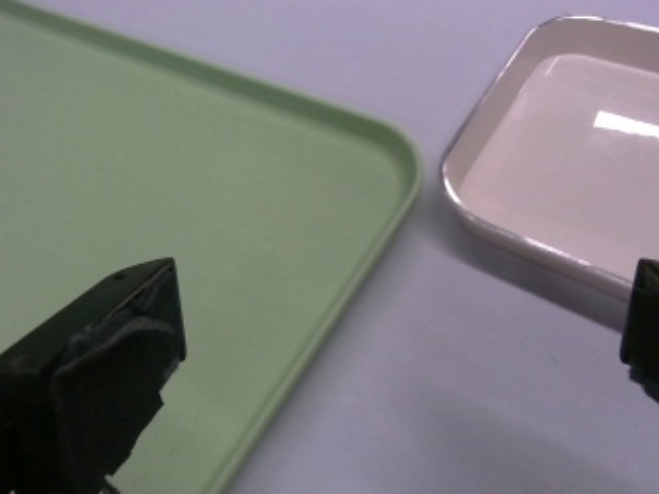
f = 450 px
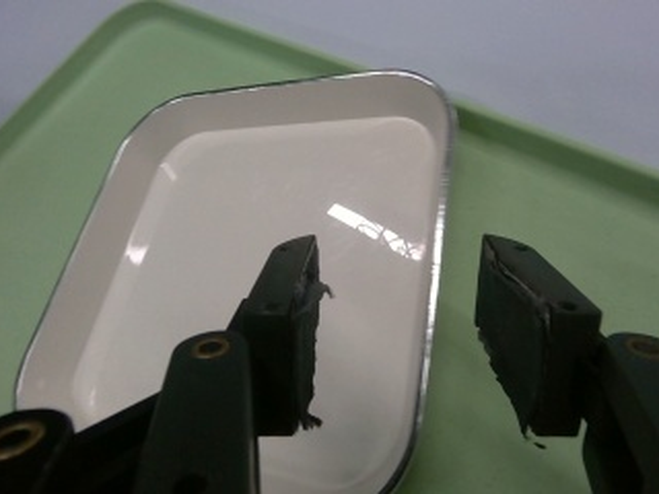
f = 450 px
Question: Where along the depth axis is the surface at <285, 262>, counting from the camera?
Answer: 0.090 metres

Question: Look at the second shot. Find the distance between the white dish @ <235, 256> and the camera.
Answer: 0.183 metres

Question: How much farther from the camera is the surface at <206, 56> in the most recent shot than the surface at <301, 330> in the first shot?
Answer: 0.090 metres

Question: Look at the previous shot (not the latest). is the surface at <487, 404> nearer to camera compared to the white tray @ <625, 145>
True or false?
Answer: True

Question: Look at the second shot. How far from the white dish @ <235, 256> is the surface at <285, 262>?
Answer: 0.097 metres

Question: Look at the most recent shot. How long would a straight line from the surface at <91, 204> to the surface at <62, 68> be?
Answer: 0.112 metres

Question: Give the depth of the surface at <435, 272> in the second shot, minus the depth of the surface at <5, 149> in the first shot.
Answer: -0.095 metres

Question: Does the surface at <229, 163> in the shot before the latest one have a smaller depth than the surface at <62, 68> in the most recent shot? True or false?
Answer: True

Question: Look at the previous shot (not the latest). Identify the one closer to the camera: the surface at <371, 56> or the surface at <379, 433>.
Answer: The surface at <379, 433>

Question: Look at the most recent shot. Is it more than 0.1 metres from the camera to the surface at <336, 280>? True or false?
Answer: True

